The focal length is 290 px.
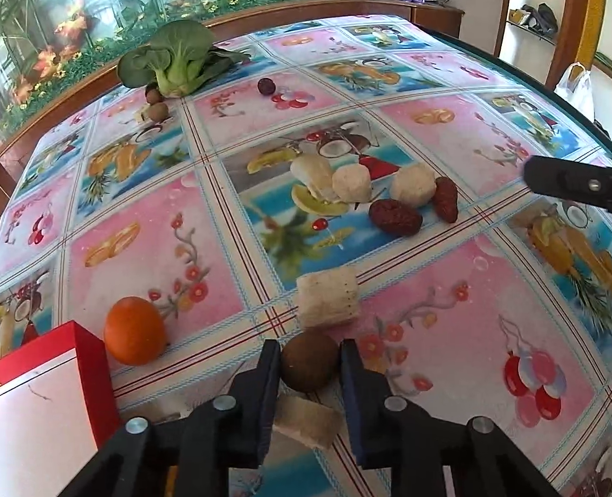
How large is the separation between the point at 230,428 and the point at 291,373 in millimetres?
40

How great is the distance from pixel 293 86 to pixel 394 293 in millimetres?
252

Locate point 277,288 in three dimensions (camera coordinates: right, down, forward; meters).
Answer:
(-0.014, 0.020, 0.146)

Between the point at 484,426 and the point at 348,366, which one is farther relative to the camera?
the point at 348,366

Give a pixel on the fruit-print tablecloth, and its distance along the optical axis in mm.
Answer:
(452, 323), 125 mm

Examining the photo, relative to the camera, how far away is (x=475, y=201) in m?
0.17

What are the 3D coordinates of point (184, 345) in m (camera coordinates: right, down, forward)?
(-0.061, 0.048, 0.131)

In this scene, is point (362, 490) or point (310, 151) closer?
point (362, 490)

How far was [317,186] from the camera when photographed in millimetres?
185

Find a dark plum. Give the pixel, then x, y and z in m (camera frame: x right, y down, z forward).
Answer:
(266, 86), at (-0.041, -0.168, 0.265)

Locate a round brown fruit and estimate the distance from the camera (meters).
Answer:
(308,367), 0.102 meters

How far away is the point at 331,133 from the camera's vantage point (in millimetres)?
219

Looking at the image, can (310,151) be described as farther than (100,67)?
No

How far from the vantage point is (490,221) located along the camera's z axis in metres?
0.16

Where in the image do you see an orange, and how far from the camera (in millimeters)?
[134, 331], 111 millimeters

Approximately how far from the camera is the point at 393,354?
0.396ft

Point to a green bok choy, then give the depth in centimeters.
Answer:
(173,59), 27.0 centimeters

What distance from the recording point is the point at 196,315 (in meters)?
0.14

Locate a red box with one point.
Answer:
(27, 432)

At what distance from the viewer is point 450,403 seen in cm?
10.4

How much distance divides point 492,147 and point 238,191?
21.3 cm

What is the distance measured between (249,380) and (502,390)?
115 millimetres

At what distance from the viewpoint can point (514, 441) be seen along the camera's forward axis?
8.6 centimetres
